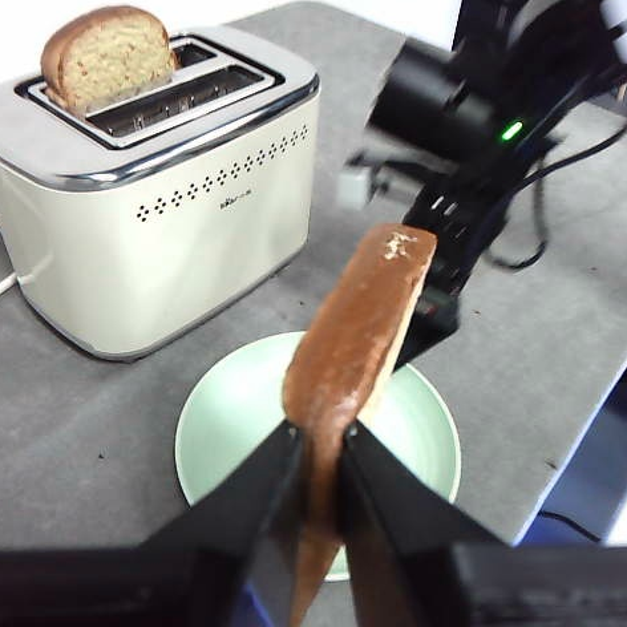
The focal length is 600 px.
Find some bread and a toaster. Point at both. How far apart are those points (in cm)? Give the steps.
Bread: at (112, 55), depth ≈ 43.0 cm
Toaster: at (146, 211), depth ≈ 39.1 cm
Offset in the image plane ≈ 12.2 cm
Depth offset = 43.0 − 39.1 = 3.9 cm
Distance = √(offset in the image plane² + depth offset²) = √(12.2² + 3.9²) = 12.8 cm
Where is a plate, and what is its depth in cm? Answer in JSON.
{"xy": [233, 408], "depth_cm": 45.6}
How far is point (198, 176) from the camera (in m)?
0.409
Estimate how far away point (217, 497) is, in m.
0.092
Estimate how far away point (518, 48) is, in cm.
35.3
